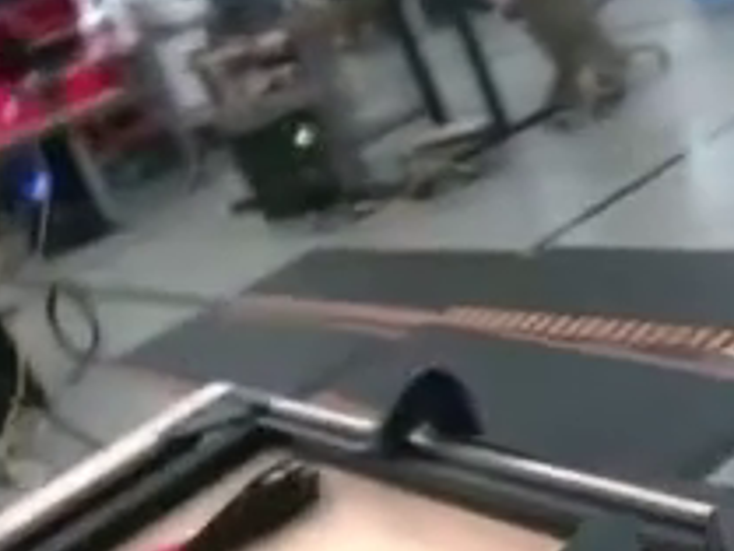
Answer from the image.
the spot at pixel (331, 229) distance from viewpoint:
4.985 m.
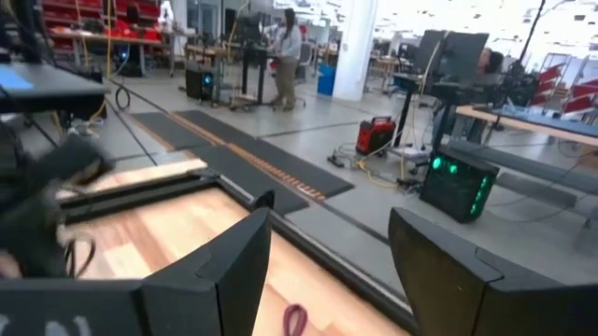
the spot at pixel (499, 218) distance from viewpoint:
2.605 m.
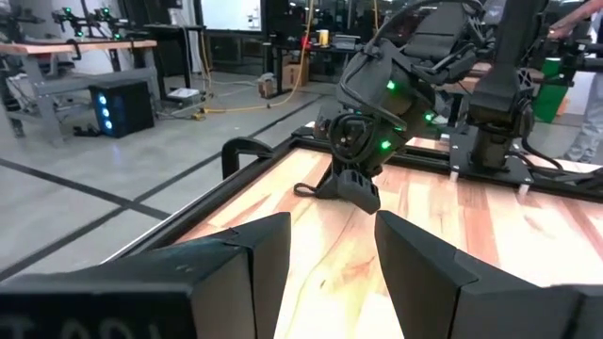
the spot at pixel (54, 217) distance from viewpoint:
1.808 m.
